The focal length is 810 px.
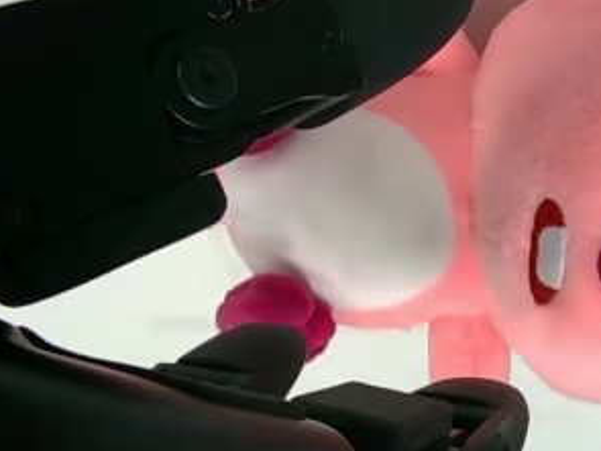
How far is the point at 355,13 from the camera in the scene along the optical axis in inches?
4.14

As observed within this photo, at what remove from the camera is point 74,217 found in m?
0.084

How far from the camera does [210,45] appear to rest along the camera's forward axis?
91 millimetres

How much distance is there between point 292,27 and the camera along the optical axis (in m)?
0.098

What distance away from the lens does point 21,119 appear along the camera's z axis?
0.079 m

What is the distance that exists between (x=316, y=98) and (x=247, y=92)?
1.1 cm

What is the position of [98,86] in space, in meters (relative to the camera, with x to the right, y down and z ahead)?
(-0.020, -0.014, 0.084)

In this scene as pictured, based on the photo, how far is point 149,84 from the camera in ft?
0.285

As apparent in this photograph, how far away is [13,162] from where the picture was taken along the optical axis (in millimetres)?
79

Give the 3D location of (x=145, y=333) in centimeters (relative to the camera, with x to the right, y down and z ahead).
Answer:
(-7.5, 5.3, 39.8)

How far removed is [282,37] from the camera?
0.097m

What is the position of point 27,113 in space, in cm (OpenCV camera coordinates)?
(-2.6, -1.1, 8.0)

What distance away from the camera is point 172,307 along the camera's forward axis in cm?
37.8
